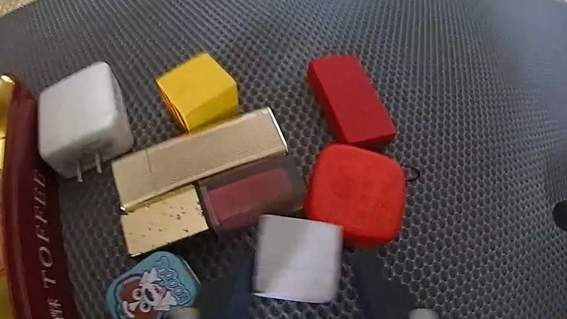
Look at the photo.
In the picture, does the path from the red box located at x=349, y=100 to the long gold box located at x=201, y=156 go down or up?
down

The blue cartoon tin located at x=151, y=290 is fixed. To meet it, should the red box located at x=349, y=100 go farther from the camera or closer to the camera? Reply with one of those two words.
closer

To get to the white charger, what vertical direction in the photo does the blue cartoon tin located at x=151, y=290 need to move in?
up

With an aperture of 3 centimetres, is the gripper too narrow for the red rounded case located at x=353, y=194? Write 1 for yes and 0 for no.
1

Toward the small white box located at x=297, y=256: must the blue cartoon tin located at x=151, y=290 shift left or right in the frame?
right

